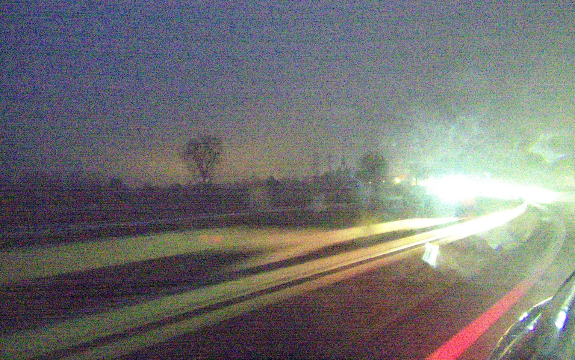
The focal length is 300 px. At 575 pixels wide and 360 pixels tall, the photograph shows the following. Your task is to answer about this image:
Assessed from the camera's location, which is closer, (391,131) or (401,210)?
(391,131)

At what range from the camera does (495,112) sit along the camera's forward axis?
2.43 meters

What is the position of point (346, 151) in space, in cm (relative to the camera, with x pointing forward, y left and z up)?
(235, -49, 19)

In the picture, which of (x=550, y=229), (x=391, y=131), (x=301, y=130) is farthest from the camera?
(x=550, y=229)

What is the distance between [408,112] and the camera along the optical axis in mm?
2400

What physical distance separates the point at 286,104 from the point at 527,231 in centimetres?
971

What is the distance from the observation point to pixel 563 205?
18.8 meters

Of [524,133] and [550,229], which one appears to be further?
[524,133]

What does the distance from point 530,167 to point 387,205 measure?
81.8 meters

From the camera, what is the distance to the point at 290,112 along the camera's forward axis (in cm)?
252

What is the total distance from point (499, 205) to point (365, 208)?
58.5 feet

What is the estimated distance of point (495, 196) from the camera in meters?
30.1

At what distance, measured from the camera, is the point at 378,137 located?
2.56 metres

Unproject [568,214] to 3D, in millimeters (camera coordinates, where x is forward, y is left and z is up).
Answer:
(14243, -13656, -1745)

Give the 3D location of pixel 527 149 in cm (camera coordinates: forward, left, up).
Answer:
(7606, -6241, 660)

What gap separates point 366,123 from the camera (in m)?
2.49

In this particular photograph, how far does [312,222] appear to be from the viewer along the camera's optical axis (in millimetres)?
9781

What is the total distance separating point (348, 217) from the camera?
433 inches

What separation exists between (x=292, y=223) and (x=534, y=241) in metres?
6.33

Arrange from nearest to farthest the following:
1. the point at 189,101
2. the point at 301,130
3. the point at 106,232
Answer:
the point at 189,101 < the point at 301,130 < the point at 106,232

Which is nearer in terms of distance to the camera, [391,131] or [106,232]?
[391,131]

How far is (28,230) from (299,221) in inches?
282

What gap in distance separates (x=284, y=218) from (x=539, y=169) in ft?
311
